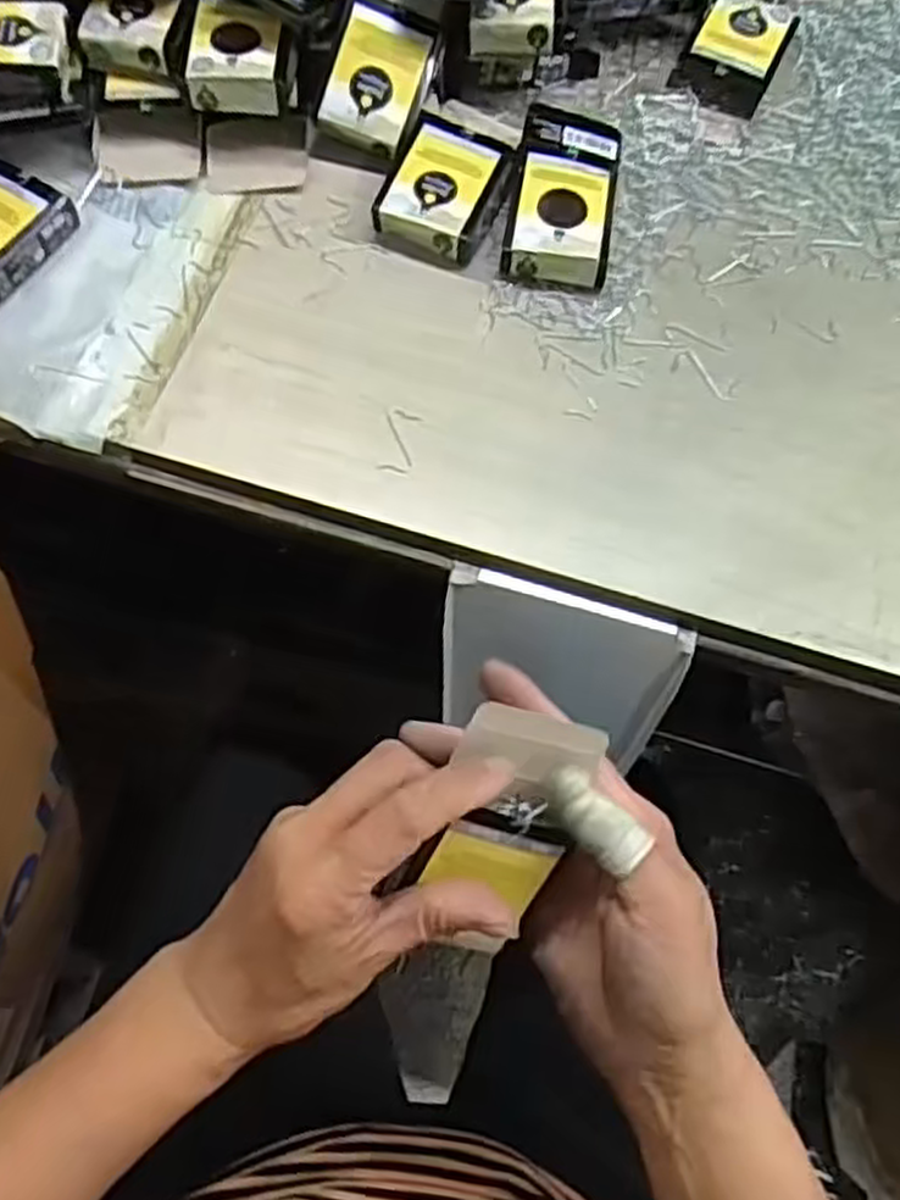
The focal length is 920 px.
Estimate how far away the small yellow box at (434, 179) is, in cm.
49.5
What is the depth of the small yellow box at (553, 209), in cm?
49.3
